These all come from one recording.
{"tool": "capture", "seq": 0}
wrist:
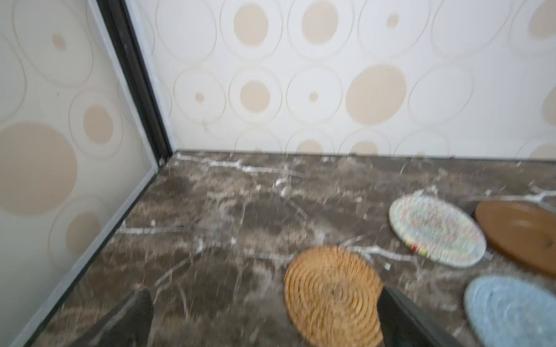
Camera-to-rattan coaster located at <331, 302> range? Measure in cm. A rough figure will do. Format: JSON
{"result_cm": 24}
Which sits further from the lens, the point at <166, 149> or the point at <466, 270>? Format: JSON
{"result": "point at <166, 149>"}
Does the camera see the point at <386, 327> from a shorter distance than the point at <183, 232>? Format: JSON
{"result": true}
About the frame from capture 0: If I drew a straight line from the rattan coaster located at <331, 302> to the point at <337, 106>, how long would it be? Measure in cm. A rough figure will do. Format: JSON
{"result_cm": 32}
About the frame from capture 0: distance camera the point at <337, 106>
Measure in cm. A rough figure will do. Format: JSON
{"result_cm": 44}
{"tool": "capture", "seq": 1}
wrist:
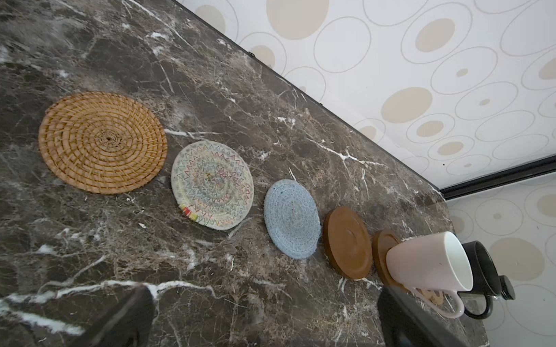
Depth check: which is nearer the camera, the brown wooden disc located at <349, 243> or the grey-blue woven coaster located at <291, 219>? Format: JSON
{"result": "grey-blue woven coaster"}
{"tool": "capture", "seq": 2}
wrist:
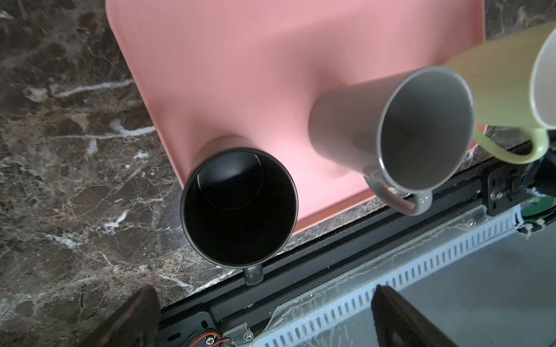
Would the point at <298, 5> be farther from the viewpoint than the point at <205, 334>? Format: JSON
{"result": false}
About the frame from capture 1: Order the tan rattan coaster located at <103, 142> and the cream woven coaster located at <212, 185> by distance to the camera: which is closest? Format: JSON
{"result": "tan rattan coaster"}
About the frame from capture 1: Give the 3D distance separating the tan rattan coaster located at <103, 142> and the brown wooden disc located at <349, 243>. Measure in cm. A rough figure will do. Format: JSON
{"result_cm": 37}
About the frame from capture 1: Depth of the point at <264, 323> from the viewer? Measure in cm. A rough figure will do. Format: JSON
{"result_cm": 26}
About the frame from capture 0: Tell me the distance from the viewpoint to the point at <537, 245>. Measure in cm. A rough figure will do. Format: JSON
{"result_cm": 29}
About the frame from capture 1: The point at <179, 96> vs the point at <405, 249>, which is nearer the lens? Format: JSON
{"result": "point at <179, 96>"}
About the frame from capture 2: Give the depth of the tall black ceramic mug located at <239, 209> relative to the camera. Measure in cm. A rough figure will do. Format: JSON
{"result_cm": 25}
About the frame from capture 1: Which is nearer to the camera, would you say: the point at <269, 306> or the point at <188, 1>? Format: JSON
{"result": "point at <269, 306>"}
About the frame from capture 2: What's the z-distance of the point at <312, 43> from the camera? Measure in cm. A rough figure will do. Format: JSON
{"result_cm": 24}
